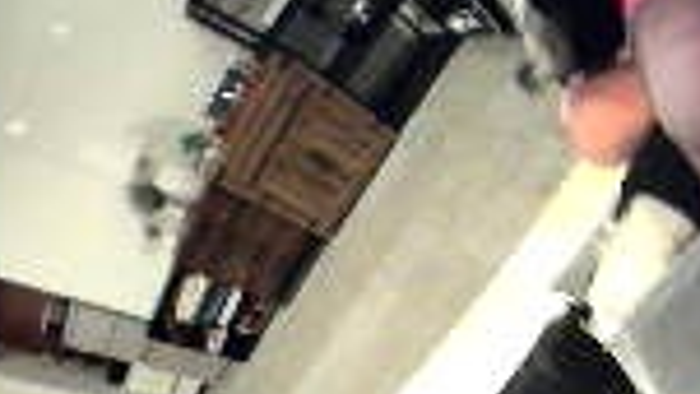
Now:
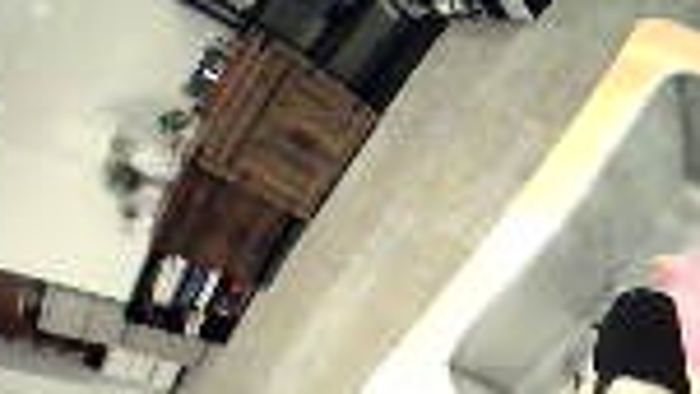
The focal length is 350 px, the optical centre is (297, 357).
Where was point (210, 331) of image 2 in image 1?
[233, 348]
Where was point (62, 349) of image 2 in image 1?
[85, 364]
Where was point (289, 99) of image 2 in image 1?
[308, 120]
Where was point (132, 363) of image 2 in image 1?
[153, 380]
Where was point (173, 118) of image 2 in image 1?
[195, 139]
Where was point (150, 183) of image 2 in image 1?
[174, 203]
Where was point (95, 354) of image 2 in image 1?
[117, 370]
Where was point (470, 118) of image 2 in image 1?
[487, 135]
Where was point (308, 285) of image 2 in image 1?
[329, 303]
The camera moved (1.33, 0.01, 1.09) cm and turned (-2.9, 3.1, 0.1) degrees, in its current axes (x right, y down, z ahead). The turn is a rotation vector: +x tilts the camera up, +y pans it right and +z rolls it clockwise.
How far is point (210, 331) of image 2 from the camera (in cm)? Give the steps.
Match in image 1: (233, 348)
Lens distortion: small
Without the rotation = (233, 348) rotated by (2.9, -3.1, -0.1) degrees = (213, 330)
Shift in x = 213 - 210 = 3 px, too small to triangulate
Estimated depth ~ 269.4 cm
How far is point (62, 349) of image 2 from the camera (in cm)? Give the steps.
Match in image 1: (85, 364)
Lens distortion: too large to triangulate
Estimated depth ~ 281.0 cm
